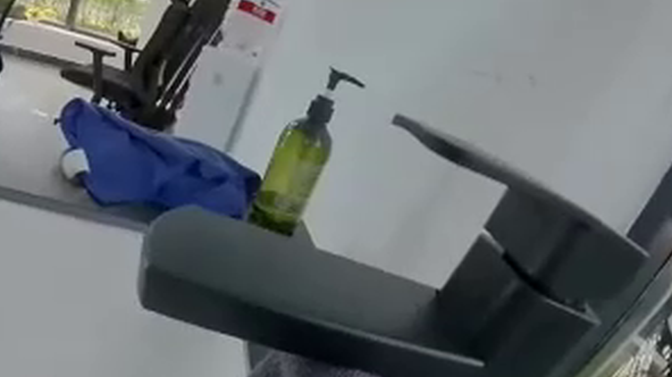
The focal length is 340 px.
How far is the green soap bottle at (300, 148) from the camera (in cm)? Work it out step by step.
Real size ≈ 6.0 cm
Edge pixels: (277, 138), (327, 160)
Size in pixels = √((327 − 277)² + (160 − 138)²) = 55 px
Distance = focal length × real size / size in pixels = 340 × 6.0 / 55 = 37.1 cm
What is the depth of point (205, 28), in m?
1.914
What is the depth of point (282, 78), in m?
1.195
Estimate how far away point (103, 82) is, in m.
1.714
